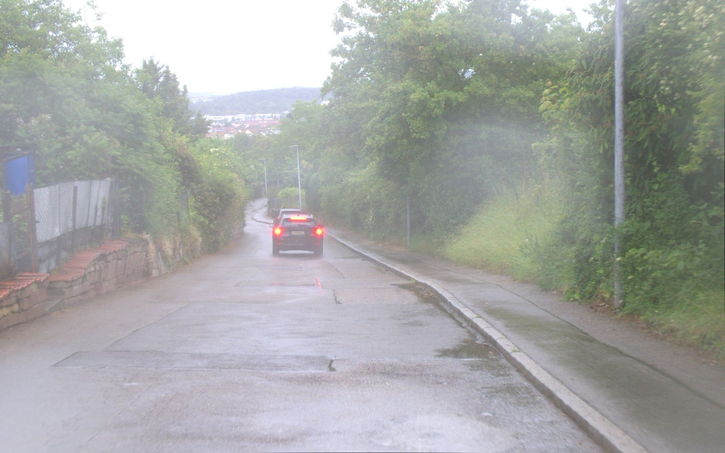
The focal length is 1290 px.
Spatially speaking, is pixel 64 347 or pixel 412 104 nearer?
pixel 64 347

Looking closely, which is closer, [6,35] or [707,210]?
[707,210]

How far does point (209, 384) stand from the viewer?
436 inches

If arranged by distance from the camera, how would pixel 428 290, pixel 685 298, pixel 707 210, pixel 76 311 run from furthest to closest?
pixel 428 290 > pixel 76 311 > pixel 707 210 > pixel 685 298

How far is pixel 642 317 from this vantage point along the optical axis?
592 inches

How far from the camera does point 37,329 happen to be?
15719mm

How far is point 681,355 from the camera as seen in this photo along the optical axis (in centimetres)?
1181

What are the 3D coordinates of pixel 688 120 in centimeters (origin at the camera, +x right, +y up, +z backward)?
(383, 117, -1510)

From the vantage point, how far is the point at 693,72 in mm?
13670

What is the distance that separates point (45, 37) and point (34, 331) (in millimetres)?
26728

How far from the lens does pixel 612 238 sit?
16827 millimetres

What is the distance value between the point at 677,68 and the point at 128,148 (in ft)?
48.2

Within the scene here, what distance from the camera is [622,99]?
628 inches

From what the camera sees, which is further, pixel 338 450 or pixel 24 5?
pixel 24 5

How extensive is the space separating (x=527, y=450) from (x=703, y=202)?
8.71m

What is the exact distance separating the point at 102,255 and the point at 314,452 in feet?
44.7

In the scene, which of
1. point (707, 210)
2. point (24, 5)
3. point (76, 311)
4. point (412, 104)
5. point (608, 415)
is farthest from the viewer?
point (24, 5)

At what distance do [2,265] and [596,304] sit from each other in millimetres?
7663

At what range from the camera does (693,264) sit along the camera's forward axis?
1342 centimetres

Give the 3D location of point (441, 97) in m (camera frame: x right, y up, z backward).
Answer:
(2.06, 3.16, -32.94)

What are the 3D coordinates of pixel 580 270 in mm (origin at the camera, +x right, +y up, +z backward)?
(3204, -698, -18837)

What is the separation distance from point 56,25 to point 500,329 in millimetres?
30993

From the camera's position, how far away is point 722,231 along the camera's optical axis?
13424 mm
